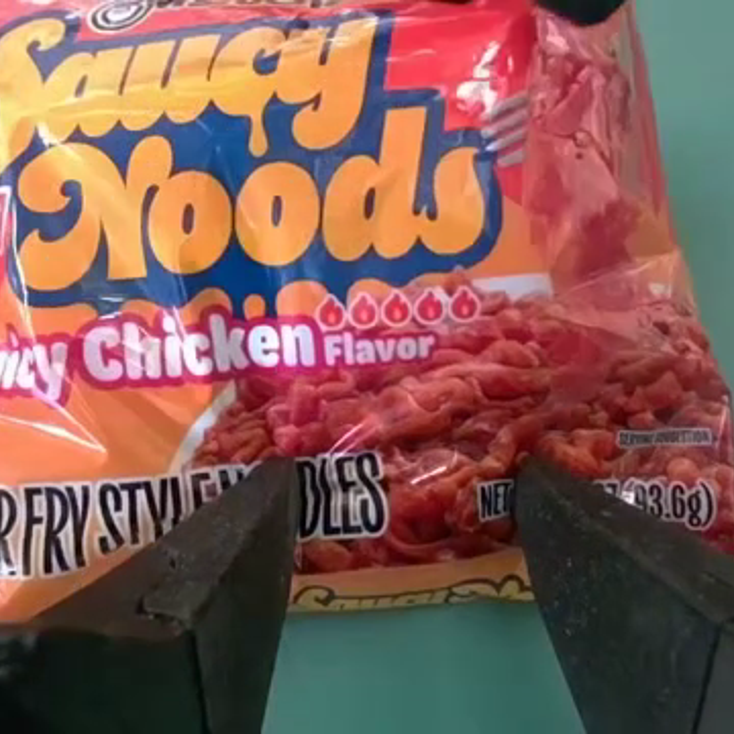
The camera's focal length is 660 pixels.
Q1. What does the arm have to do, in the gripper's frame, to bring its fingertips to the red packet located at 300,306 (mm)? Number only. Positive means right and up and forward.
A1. (-17, 30, 3)

